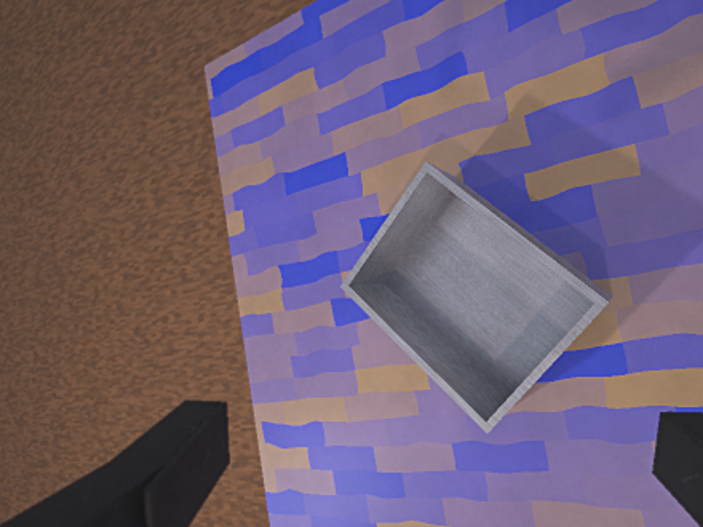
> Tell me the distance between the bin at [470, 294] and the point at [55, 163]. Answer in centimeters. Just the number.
205.3
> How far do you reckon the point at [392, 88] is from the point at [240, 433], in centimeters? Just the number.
121.9
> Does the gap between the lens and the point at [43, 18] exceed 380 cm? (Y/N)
N
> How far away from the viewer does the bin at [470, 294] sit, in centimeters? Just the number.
36.5
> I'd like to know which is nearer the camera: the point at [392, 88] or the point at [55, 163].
point at [392, 88]
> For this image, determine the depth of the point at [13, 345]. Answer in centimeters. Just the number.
211.6
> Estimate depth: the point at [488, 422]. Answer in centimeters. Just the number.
29.8
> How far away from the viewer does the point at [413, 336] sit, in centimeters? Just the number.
35.0
